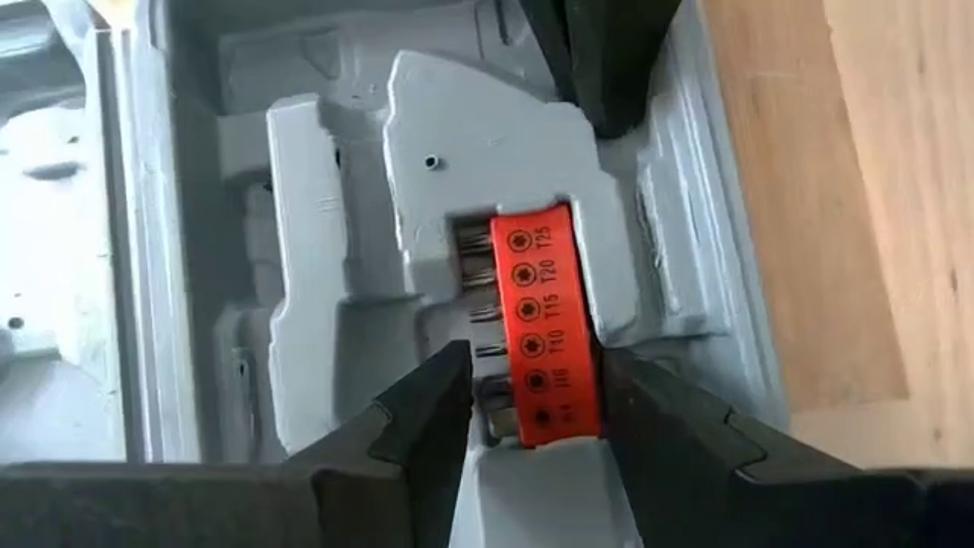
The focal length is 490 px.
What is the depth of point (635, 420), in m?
0.086
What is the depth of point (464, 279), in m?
0.108
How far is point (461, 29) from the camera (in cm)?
12.0
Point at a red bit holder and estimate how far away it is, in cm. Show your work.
Position in the image: (544, 326)
Edge pixels: (529, 213), (563, 438)
Size in pixels = sqrt((563 - 529)^2 + (438 - 213)^2) = 228 px
True size ≈ 4.7 cm
Depth = focal length * true size / size in pixels = 490 * 4.7 / 228 = 10.1 cm
